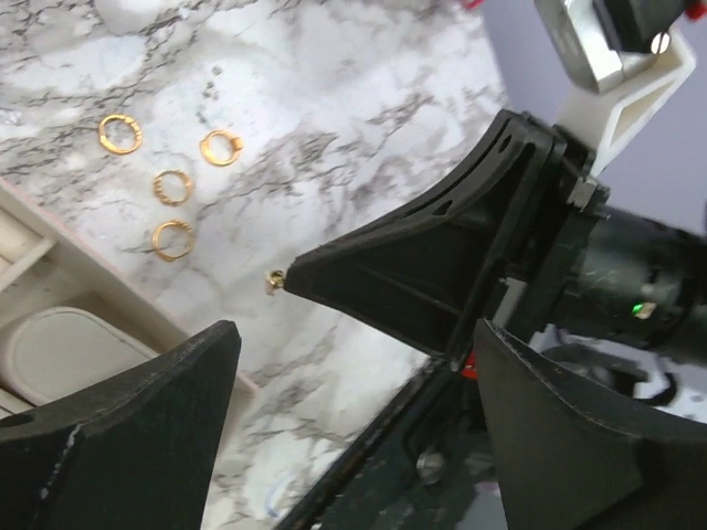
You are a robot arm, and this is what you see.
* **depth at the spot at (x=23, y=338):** 0.16 m
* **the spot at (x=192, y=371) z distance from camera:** 0.11 m
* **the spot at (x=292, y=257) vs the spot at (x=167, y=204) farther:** the spot at (x=292, y=257)
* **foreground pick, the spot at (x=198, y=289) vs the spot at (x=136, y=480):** the spot at (x=136, y=480)
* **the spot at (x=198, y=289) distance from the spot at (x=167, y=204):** 0.05 m
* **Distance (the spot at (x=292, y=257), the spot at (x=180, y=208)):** 0.08 m
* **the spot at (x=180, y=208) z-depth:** 0.29 m
